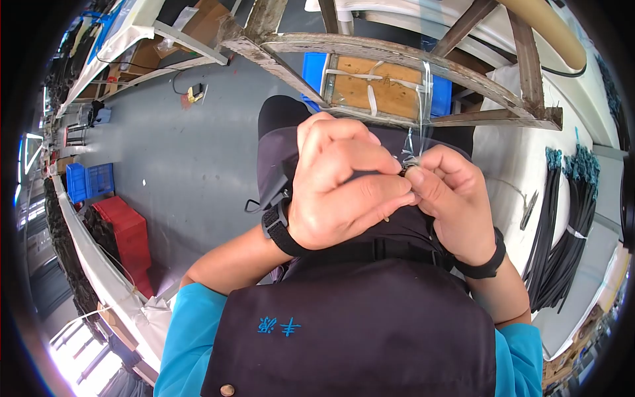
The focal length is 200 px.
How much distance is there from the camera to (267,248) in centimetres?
20.7

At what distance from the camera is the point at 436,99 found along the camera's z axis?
555 mm

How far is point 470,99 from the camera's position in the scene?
0.628 m

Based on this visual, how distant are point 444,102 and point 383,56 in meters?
0.591

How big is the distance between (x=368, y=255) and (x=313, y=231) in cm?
12.8

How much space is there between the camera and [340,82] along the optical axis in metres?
0.554

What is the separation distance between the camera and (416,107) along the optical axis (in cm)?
54.1

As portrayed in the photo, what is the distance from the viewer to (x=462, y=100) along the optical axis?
2.201 feet

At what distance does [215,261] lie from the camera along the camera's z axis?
22.4cm

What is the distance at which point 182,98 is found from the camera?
100.0 centimetres

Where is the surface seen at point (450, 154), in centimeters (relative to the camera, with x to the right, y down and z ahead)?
(10.5, -4.1, 14.9)

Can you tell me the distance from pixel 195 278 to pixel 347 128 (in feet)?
0.907

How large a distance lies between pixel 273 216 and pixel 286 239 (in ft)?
0.087

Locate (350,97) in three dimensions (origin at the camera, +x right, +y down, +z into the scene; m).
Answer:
(0.070, -0.323, 0.566)

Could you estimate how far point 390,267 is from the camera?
0.175 metres

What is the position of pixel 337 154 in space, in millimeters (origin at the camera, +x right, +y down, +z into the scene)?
(5, -28, 118)
